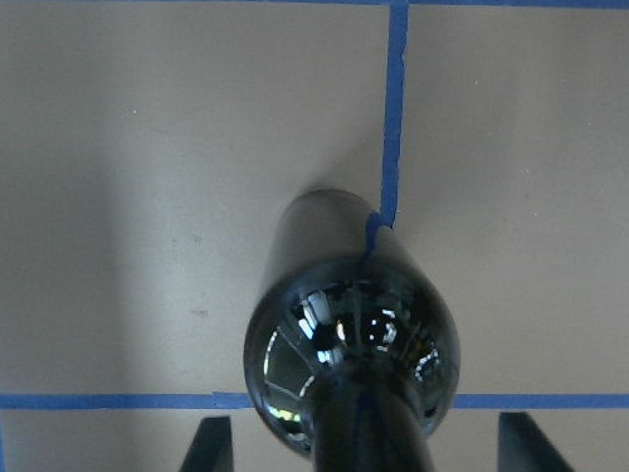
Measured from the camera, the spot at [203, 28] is 309 mm away.
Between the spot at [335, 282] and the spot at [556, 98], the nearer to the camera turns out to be the spot at [335, 282].
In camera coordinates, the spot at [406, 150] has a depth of 326 mm.
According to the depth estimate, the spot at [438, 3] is 306 mm from the camera.
